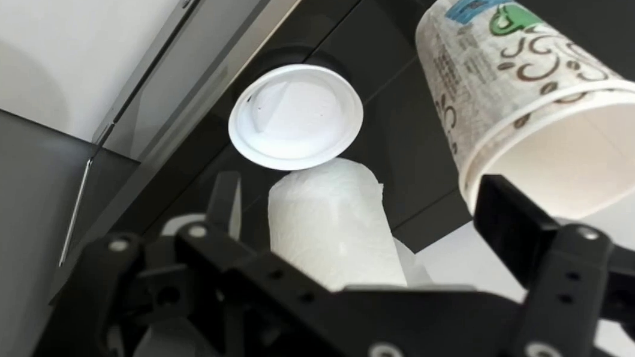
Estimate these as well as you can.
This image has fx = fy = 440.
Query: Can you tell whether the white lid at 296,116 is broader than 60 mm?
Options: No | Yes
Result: Yes
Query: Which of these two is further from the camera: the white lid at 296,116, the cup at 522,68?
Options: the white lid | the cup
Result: the white lid
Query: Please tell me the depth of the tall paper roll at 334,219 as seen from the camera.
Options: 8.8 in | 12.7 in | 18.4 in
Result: 12.7 in
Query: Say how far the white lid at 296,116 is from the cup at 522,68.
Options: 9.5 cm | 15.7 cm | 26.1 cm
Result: 15.7 cm
